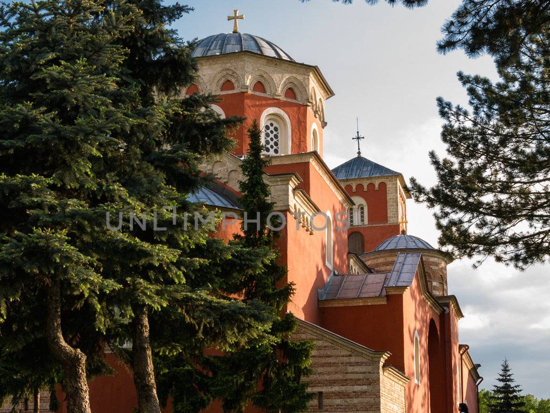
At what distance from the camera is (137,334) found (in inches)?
450

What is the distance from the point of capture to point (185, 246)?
1108cm

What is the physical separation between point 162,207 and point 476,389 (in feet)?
128

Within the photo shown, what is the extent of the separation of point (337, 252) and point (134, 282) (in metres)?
17.0

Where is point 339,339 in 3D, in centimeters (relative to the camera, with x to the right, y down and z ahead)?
(170, 353, 2013)

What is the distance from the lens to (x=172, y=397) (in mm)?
17327

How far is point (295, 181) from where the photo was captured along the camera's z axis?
2119cm

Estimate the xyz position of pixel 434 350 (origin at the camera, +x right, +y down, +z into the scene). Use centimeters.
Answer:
(637, 574, 3039)

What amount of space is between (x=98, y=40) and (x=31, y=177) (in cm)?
238

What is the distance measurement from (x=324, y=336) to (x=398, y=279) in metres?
4.70

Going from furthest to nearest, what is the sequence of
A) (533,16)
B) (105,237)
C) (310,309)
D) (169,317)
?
(310,309), (533,16), (169,317), (105,237)

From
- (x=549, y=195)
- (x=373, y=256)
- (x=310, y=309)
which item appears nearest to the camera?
(x=549, y=195)

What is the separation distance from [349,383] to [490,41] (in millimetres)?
9415

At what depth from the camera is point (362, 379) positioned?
19.8 metres

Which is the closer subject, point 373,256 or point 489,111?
point 489,111

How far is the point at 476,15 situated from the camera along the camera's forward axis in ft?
50.4

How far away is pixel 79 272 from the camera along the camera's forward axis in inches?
348

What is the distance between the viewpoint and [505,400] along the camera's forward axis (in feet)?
148

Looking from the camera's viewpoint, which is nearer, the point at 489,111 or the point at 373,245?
the point at 489,111

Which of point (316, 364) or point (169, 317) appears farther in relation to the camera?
point (316, 364)

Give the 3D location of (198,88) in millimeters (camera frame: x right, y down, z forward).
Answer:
(-2414, -3733, 23691)

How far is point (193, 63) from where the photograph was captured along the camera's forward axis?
517 inches

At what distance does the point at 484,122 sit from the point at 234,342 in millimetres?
11286
